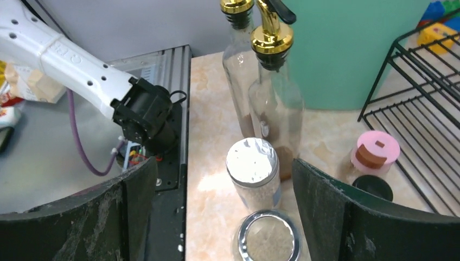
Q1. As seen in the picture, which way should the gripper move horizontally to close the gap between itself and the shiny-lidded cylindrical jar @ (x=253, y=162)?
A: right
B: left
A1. A

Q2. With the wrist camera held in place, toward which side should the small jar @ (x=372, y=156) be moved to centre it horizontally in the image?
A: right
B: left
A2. B

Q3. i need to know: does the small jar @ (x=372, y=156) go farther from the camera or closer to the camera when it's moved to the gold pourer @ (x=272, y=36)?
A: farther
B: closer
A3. B

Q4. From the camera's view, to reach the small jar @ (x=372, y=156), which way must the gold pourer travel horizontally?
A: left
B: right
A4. B

